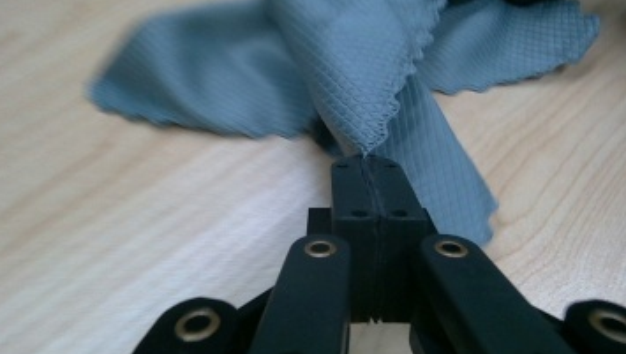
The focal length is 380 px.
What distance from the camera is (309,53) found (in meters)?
0.117

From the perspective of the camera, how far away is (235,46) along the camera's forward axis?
163mm

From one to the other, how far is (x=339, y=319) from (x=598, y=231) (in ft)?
0.398

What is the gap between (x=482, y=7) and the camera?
0.176 metres

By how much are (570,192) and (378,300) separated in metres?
0.102

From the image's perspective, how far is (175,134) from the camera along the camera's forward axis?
6.15 inches

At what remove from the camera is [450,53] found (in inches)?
6.57

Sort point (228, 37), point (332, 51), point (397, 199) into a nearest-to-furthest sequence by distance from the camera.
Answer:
point (397, 199) → point (332, 51) → point (228, 37)

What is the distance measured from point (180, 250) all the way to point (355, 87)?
80 millimetres

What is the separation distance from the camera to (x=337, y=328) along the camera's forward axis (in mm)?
54

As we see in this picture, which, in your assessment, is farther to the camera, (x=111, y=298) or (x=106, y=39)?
(x=106, y=39)

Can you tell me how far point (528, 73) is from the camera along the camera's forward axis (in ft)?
0.536

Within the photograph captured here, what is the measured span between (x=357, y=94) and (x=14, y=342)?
0.126m

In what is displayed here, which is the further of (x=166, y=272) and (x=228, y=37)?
(x=228, y=37)

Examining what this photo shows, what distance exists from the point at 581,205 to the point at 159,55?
0.168m

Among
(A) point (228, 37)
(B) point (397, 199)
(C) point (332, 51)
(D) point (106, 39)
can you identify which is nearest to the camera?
(B) point (397, 199)

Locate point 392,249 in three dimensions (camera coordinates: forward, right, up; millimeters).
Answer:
(78, 16, -15)

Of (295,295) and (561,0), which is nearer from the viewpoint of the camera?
(295,295)

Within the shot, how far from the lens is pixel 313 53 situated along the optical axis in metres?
0.116

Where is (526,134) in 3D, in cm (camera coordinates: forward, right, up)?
(15.1, 8.7, 1.7)

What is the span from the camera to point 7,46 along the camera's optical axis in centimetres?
18.5

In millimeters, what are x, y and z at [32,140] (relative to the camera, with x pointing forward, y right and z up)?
(156, -114, 15)
